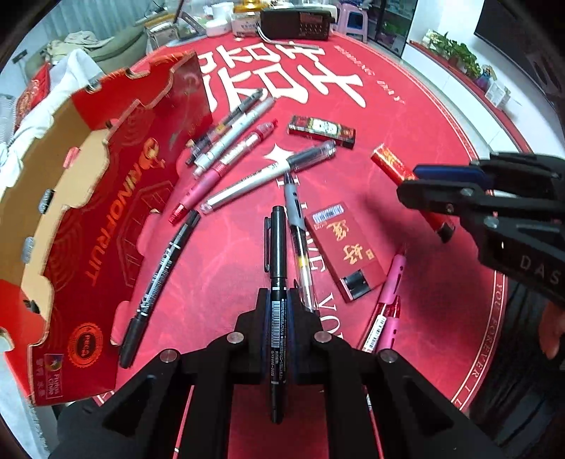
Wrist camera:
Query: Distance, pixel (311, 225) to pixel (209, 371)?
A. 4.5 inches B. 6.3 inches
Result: A
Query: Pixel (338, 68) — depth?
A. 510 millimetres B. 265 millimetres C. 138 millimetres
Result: B
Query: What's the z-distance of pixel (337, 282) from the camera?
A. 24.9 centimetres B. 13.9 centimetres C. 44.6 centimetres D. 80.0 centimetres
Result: B
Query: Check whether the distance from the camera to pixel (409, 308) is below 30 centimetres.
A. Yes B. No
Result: A
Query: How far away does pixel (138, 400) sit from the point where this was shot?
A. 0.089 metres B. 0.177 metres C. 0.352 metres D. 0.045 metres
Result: D
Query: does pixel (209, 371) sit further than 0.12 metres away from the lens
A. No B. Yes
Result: A
